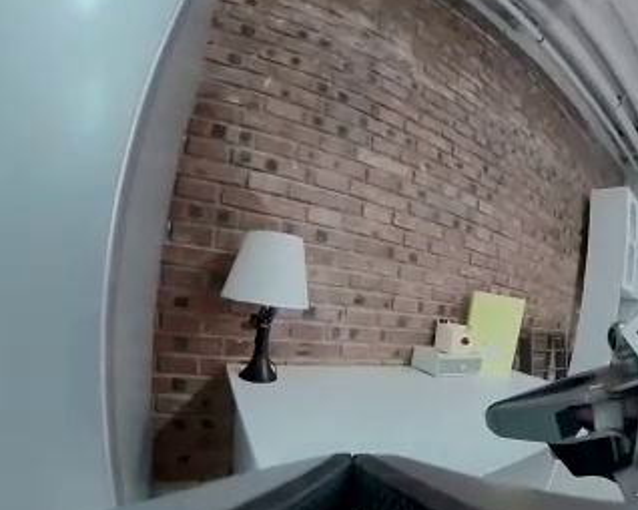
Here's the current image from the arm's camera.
**Which lies at a shorter distance from the camera: point [516, 308] or point [594, 175]?
A: point [594, 175] B: point [516, 308]**
B

**Depth of point [193, 272] from the viewer?
A: 0.75 metres B: 0.43 metres**
A

**Please compare point [452, 326] and point [594, 171] and say which is nearer to the camera.
A: point [452, 326] B: point [594, 171]**
A

**Estimate how far from the lens point [520, 105] is.
A: 1.32 metres B: 0.35 metres C: 2.57 metres D: 0.68 metres**
A

**Can you estimate how far point [193, 272] is from point [594, 171]?
A: 1.19 metres B: 2.59 metres**
B

**does point [566, 159] exceed 0.7 metres in distance from the camera
A: No B: Yes**
B

